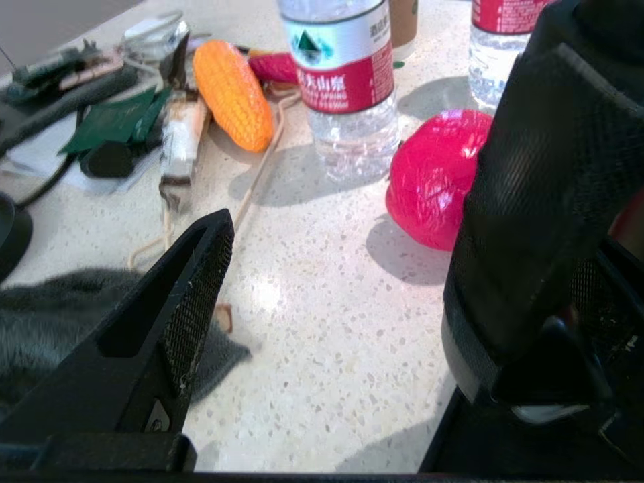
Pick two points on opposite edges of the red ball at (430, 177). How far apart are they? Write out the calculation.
Real size ≈ 7.5 cm
Edges: (412, 238), (452, 109)
Size in the image = sqrt((452 - 412)^2 + (238 - 109)^2) = 135 px
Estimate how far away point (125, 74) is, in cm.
46.7
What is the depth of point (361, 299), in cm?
25.4
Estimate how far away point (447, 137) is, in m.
0.229
